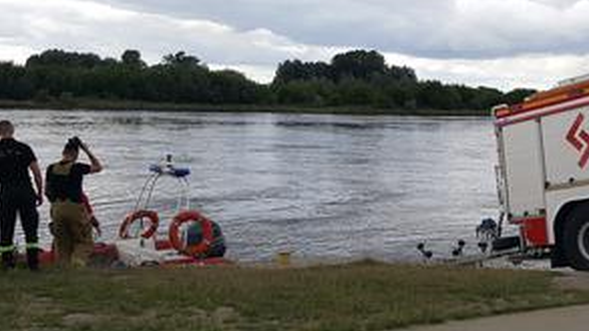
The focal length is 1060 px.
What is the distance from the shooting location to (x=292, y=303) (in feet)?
28.3

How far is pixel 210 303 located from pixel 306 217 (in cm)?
2054

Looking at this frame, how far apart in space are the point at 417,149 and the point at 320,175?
17657mm

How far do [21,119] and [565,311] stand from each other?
71762mm

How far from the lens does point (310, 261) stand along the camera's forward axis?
57.0 feet

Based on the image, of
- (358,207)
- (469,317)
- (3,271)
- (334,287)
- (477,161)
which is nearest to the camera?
(469,317)

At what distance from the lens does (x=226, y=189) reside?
36582mm

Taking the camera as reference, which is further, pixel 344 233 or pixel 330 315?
pixel 344 233

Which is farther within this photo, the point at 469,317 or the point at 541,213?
the point at 541,213

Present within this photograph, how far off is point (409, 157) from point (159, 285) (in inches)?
1737

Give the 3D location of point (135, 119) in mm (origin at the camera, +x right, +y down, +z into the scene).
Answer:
(-11576, -3385, 80896)

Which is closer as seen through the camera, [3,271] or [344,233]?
[3,271]

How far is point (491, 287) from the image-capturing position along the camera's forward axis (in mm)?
9514

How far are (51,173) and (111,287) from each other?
3.65m

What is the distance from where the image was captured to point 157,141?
190 ft

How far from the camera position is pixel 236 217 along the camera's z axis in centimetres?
2921

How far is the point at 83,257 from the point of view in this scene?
1319 cm

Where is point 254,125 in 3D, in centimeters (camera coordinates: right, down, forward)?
(-293, -299, 8070)

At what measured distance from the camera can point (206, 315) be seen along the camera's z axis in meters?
8.27

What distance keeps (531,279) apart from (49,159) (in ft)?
118

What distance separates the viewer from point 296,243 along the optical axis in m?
23.9

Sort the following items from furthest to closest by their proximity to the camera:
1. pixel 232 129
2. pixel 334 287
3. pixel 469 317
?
pixel 232 129
pixel 334 287
pixel 469 317

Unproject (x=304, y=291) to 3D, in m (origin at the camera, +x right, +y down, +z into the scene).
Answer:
(0.09, 1.11, 9.38)
